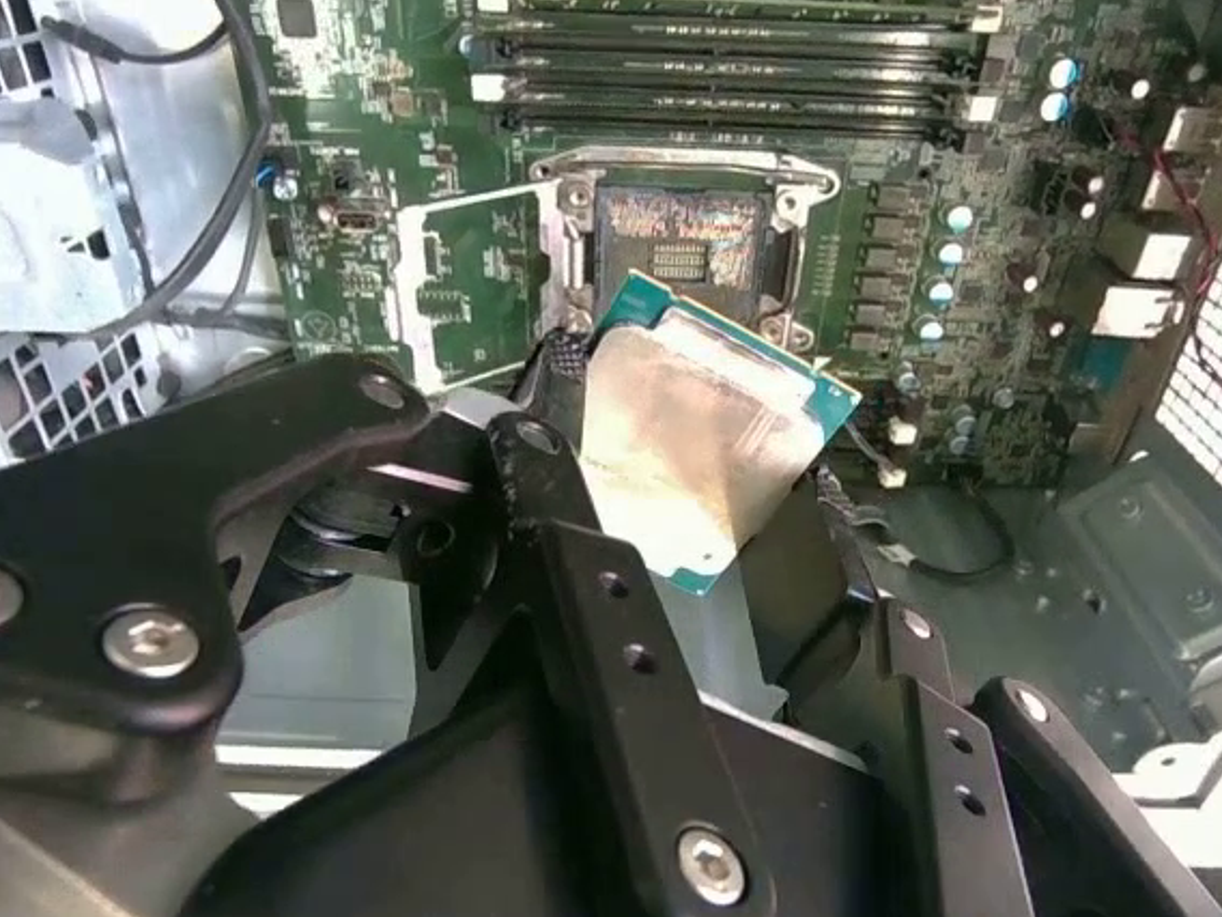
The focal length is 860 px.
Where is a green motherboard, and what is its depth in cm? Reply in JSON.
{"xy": [878, 175], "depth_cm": 28.1}
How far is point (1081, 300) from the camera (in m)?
0.288
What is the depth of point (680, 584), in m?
0.163
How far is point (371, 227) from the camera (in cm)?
28.6
